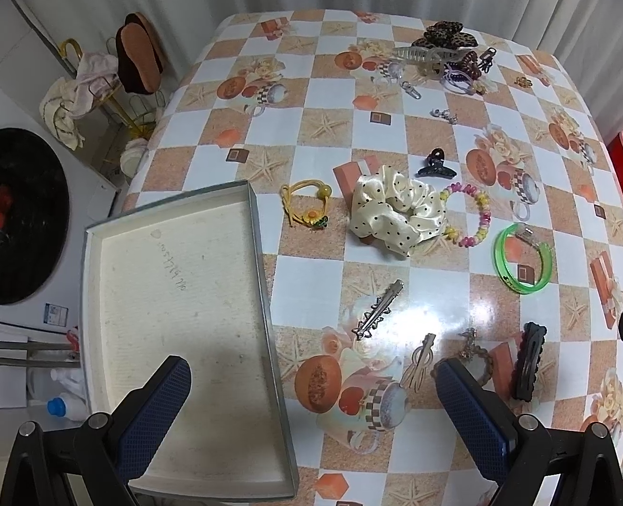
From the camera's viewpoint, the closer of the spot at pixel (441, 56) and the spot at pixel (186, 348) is the spot at pixel (186, 348).
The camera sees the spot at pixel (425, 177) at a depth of 300 millimeters.
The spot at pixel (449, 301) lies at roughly 256 millimeters from the camera.
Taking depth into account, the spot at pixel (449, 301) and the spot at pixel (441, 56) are 359 millimeters apart.
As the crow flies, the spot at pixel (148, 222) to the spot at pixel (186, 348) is 147 millimeters.
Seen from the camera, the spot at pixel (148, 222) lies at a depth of 294 millimeters.
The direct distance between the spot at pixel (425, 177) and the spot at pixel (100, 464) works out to 340 millimeters.
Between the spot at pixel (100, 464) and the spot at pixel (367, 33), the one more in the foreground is the spot at pixel (100, 464).
